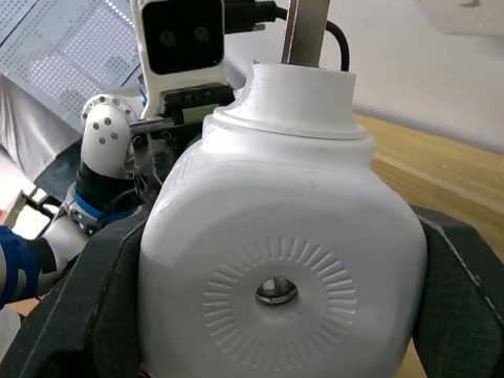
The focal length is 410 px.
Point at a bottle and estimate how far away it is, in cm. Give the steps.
Position in the image: (282, 261)
Edge pixels: (146, 227), (424, 258)
Size in the image = sqrt((424 - 146)^2 + (258 - 227)^2) = 280 px
True size ≈ 5.4 cm
Distance = focal length * true size / size in the image = 410 * 5.4 / 280 = 7.9 cm
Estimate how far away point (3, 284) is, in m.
0.323
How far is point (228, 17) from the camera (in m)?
0.211
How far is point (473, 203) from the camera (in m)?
0.401
